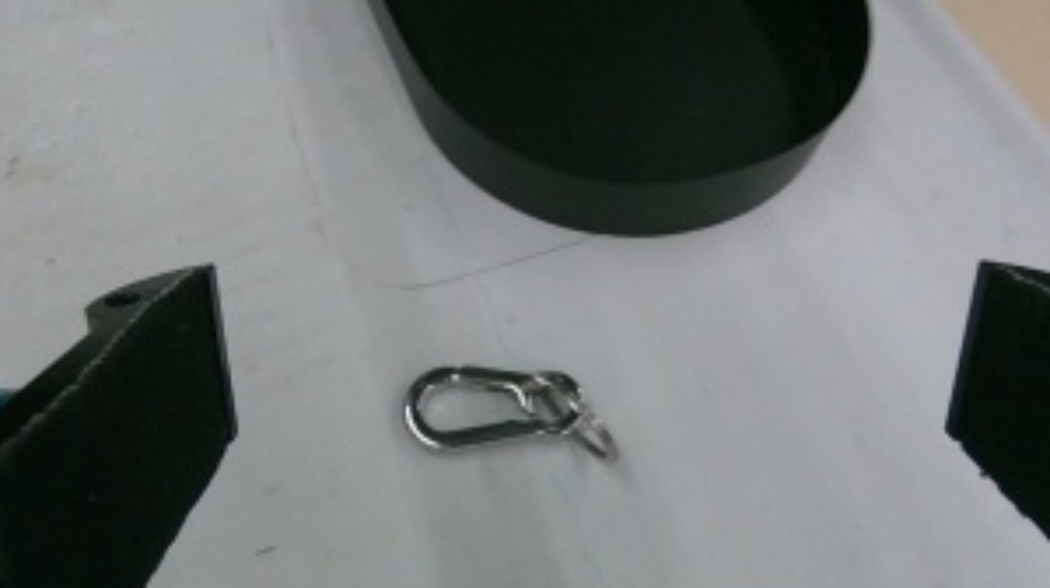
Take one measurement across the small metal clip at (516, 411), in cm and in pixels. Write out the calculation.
Actual size ≈ 5.2 cm
Endpoints: (407, 405), (596, 417)
Apparent size = √((596 - 407)² + (417 - 405)²) = 189 px
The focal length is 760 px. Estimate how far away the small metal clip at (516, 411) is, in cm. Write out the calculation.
Distance from the camera = focal length × actual size / apparent size = 760 × 5.2 / 189 = 20.9 cm
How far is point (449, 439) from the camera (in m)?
0.203
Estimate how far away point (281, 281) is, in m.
0.228
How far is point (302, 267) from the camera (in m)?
0.230
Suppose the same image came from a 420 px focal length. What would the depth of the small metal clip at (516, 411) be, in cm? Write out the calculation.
Distance from the camera = focal length × actual size / apparent size = 420 × 5.2 / 189 = 11.6 cm
